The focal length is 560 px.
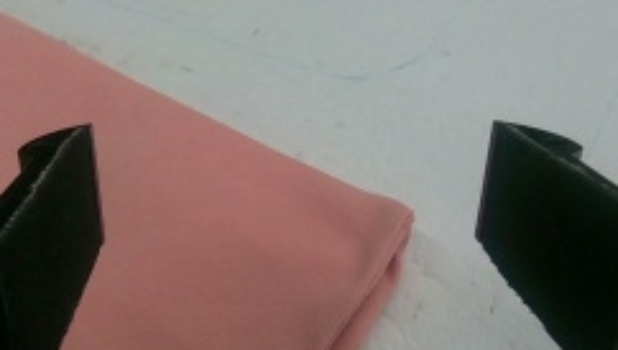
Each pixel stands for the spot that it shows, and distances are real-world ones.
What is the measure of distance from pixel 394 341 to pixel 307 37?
0.15 meters

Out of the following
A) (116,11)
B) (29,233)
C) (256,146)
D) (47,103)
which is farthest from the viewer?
(116,11)

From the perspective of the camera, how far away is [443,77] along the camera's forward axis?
0.23 meters

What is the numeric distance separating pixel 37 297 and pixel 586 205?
0.08 meters

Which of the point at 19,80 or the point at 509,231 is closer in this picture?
the point at 509,231

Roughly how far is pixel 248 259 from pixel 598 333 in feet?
0.36

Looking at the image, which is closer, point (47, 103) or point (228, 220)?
point (228, 220)

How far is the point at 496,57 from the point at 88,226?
0.19 metres

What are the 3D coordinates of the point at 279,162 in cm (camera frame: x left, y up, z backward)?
(1.1, 0.5, -20.5)

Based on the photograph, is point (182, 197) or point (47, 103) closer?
point (182, 197)

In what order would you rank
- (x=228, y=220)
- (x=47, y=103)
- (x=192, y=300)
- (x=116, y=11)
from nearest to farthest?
(x=192, y=300), (x=228, y=220), (x=47, y=103), (x=116, y=11)

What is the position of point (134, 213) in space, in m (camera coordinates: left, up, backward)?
(0.062, -0.014, -0.190)

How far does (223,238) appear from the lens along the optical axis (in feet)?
0.60

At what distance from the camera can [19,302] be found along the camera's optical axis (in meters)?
0.07

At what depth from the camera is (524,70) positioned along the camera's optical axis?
23.3cm

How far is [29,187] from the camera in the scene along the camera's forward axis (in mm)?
77

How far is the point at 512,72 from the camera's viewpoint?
23.2 cm

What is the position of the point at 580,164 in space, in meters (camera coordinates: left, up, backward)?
(-0.041, 0.002, -0.090)

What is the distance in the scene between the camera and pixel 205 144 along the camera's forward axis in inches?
8.39

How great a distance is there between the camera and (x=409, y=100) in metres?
0.22

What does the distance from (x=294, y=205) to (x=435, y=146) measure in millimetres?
57

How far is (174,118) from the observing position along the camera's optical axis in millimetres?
224

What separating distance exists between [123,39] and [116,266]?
5.41 inches
